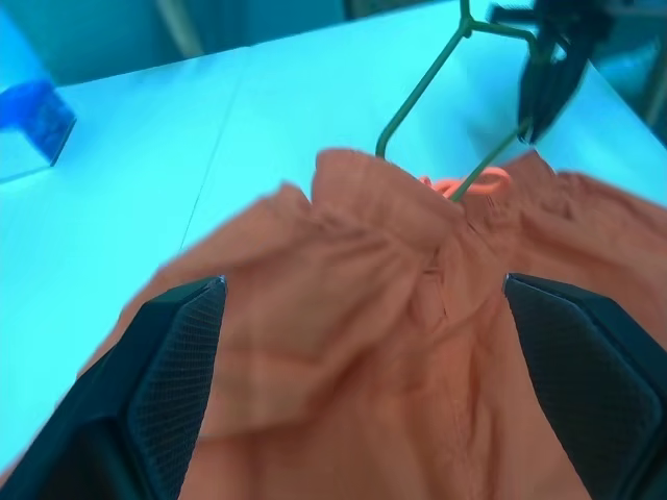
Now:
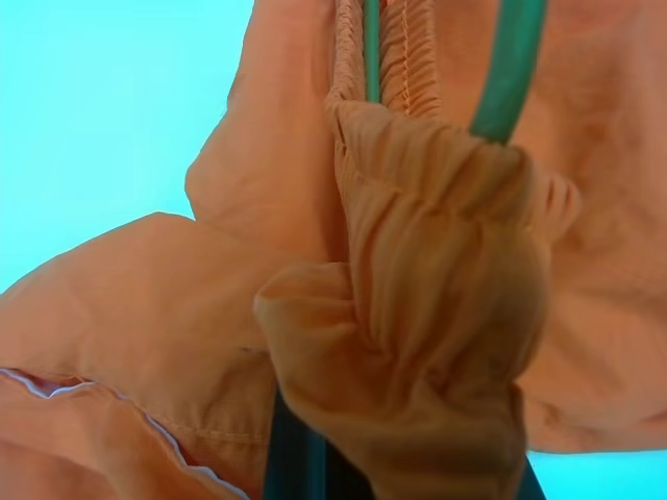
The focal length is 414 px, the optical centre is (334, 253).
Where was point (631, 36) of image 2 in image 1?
out of view
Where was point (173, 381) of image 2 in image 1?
out of view
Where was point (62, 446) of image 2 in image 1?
out of view
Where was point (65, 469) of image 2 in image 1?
out of view
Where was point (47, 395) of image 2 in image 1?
out of view
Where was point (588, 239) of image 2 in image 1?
out of view
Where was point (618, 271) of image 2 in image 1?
out of view
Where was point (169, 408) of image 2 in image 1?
out of view
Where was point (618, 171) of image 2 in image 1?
out of view
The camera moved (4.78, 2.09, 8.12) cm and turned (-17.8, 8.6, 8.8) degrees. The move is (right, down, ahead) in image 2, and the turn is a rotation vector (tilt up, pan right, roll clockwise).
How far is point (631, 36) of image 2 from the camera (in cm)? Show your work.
Match in image 1: out of view, so can't triangulate
Depth by eye ~ 13.2 cm
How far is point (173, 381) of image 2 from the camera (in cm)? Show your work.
Match in image 1: out of view, so can't triangulate
Depth by eye ~ 10.5 cm
